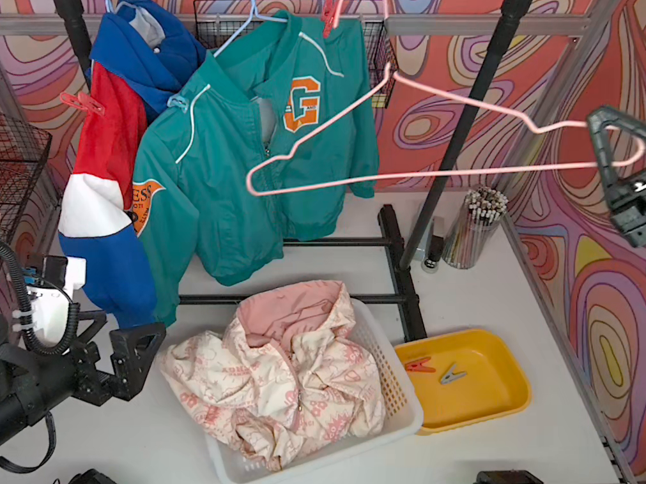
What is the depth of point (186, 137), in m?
0.641
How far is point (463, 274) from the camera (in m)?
1.070
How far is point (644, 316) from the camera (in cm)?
79.8
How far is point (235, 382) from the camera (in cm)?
77.1
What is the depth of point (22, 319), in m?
0.420
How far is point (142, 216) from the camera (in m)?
0.668
